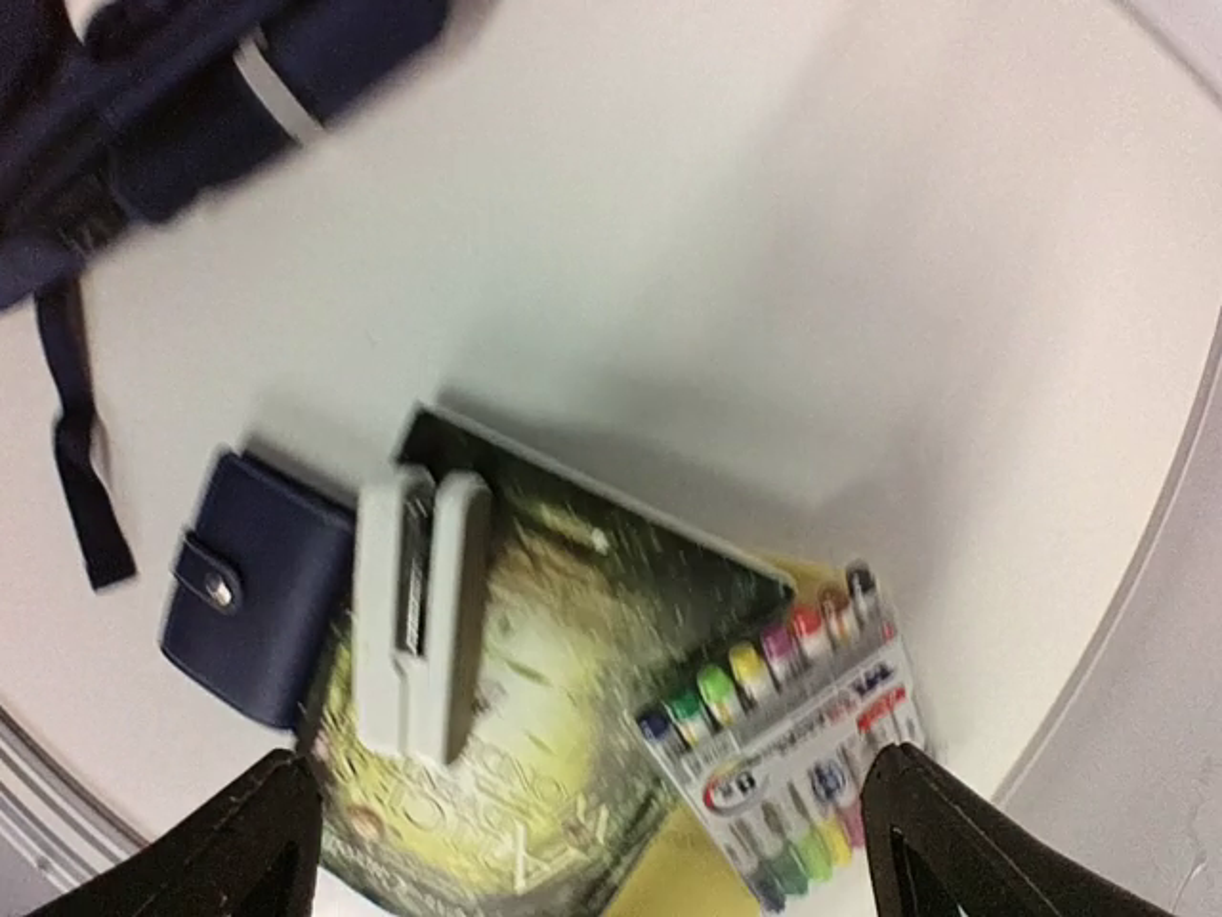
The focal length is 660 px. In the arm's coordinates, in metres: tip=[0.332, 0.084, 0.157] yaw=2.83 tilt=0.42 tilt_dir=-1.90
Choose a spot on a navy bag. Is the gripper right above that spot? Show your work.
Navy bag: pixel (180, 94)
Going straight down, the gripper lands at: (600, 596)
Error right in the image ≈ -0.160 m
Error up in the image ≈ 0.188 m
Image right, in the arm's axes = (cos(yaw), sin(yaw)) = (cos(2.83), sin(2.83)) = (-0.952, 0.307)
Image up, in the arm's axes = (-sin(yaw), cos(yaw)) = (-0.307, -0.952)
Move = error right × image right + error up × image up = -0.160 × (-0.952, 0.307) + 0.188 × (-0.307, -0.952) = (0.095, -0.228) m
Target = tip + move = (0.332, 0.084) + (0.095, -0.228) = (0.427, -0.144) m
Length of the move = √(0.095² + (-0.228)²) = 0.247 m
Lined up (within 0.02 m)? 0.247 ≥ 0.02, so no
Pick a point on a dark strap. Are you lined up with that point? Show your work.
Dark strap: pixel (62, 319)
Going straight down, the gripper lands at: (600, 596)
Error right in the image ≈ -0.267 m
Error up in the image ≈ 0.116 m
Image right, in the arm's axes = (cos(yaw), sin(yaw)) = (cos(2.83), sin(2.83)) = (-0.952, 0.307)
Image up, in the arm's axes = (-sin(yaw), cos(yaw)) = (-0.307, -0.952)
Move = error right × image right + error up × image up = -0.267 × (-0.952, 0.307) + 0.116 × (-0.307, -0.952) = (0.219, -0.192) m
Target = tip + move = (0.332, 0.084) + (0.219, -0.192) = (0.551, -0.108) m
Length of the move = √(0.219² + (-0.192)²) = 0.291 m
Lined up (within 0.02 m)? 0.291 ≥ 0.02, so no
